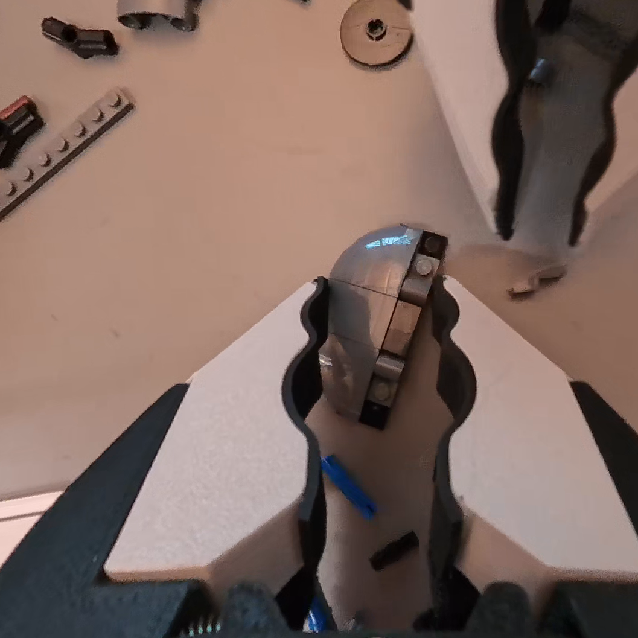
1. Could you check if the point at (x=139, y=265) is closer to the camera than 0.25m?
yep
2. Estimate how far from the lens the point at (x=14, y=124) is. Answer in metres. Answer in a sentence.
The range from the camera to the point at (x=14, y=124) is 0.18m.
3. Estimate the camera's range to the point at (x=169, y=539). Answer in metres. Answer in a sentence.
The point at (x=169, y=539) appears at a camera distance of 0.07m.
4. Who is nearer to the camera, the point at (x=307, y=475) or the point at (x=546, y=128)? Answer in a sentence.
Of the two, the point at (x=307, y=475) and the point at (x=546, y=128), the one nearest the camera is the point at (x=307, y=475).
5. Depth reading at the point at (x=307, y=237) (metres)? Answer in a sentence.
The distance from the camera to the point at (x=307, y=237) is 0.16m.
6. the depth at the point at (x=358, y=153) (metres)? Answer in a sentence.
The camera is separated from the point at (x=358, y=153) by 0.16m.
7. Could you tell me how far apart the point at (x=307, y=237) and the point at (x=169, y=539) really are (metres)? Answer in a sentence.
Measured in 3D, the distance from the point at (x=307, y=237) to the point at (x=169, y=539) is 0.11m.
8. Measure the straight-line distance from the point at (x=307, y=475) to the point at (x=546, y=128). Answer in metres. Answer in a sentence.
Measured in 3D, the distance from the point at (x=307, y=475) to the point at (x=546, y=128) is 0.14m.
